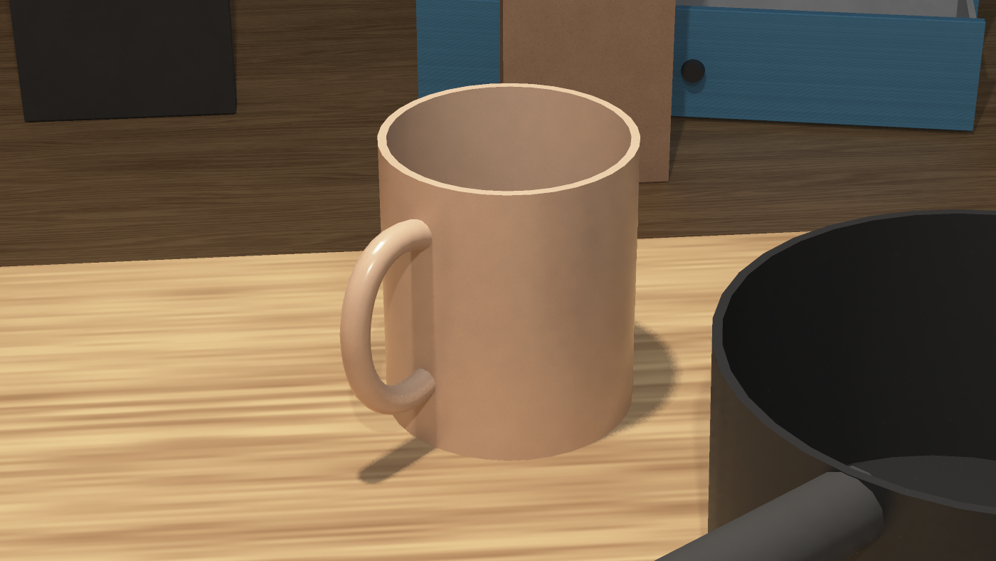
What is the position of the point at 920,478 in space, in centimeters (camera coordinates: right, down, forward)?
(14.1, 6.6, 68.8)

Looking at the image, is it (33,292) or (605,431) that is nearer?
(605,431)

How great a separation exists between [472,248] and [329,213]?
157.8 cm

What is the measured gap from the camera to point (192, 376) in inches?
29.70

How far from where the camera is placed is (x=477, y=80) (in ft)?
8.011

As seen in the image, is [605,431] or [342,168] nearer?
[605,431]

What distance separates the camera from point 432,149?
732 millimetres

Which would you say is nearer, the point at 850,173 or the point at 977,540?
the point at 977,540

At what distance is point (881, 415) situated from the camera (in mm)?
690

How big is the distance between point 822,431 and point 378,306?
19.6 cm

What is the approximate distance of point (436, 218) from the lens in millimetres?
668

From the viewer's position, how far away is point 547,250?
668 mm

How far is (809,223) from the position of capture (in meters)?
2.210

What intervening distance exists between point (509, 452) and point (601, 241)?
0.268ft

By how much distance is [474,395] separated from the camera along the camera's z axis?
0.695m

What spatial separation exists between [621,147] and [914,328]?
0.118 metres

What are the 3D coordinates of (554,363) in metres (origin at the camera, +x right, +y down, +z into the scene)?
(0.019, 0.028, 0.690)
